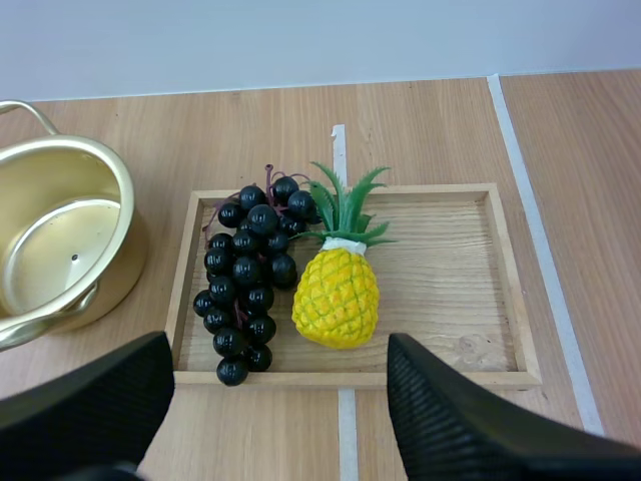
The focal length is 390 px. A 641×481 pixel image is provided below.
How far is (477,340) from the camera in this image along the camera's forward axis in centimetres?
28.2

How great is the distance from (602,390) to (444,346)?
0.366ft

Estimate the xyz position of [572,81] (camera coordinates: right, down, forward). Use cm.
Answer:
(25.5, -16.8, 39.6)

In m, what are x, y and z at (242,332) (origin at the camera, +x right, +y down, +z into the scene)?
(-0.055, 0.059, 0.260)

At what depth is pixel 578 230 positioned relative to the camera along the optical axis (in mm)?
323

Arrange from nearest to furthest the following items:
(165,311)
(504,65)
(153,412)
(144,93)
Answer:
(153,412)
(165,311)
(504,65)
(144,93)

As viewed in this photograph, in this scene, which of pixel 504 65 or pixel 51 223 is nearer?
pixel 51 223

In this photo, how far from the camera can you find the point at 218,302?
268mm

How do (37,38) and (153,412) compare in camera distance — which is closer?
(153,412)

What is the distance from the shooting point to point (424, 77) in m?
0.411

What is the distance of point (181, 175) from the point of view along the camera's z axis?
37.9 centimetres

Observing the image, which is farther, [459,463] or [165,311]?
[165,311]

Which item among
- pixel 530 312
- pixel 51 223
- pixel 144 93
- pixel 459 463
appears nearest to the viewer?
pixel 459 463

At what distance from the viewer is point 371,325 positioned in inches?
9.90

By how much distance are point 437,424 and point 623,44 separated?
462 millimetres

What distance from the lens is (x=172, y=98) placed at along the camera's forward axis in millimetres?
428

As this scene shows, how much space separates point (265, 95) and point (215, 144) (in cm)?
8.0

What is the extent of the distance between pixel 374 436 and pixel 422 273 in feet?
0.410

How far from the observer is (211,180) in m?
0.374

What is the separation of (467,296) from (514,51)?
259 millimetres

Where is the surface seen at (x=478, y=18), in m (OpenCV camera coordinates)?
(0.140, -0.207, 0.352)

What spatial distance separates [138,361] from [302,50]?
362mm

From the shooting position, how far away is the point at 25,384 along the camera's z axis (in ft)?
0.983
